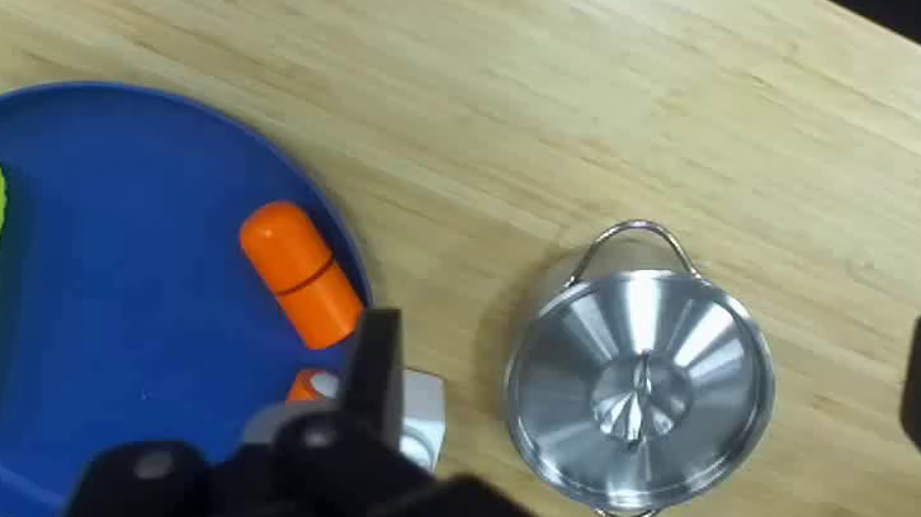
Is the lidded silver pot more than 30 cm wide, edge to edge?
A. No B. Yes

A. No

Estimate the distance between the camera and the lidded silver pot.
A. 60 cm B. 124 cm C. 41 cm D. 86 cm

C. 41 cm

